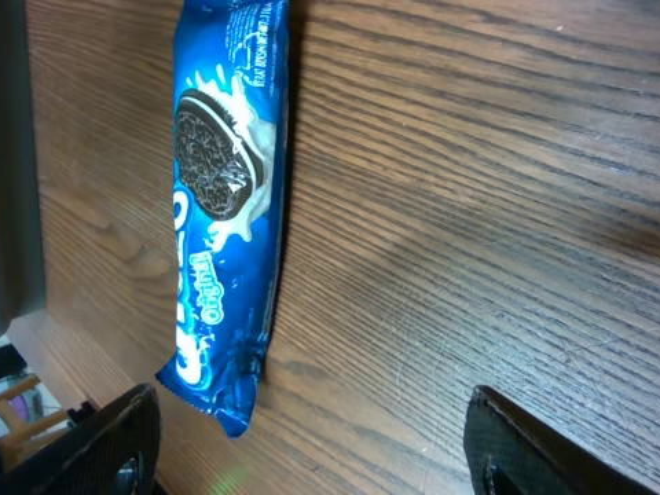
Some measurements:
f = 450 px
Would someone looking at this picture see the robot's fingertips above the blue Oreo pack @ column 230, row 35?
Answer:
No
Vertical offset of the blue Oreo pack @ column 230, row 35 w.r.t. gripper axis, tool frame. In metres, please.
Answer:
0.074 m up
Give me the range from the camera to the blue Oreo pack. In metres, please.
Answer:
Approx. 0.151 m
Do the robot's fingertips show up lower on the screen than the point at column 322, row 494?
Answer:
No
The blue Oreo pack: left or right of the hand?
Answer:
Left
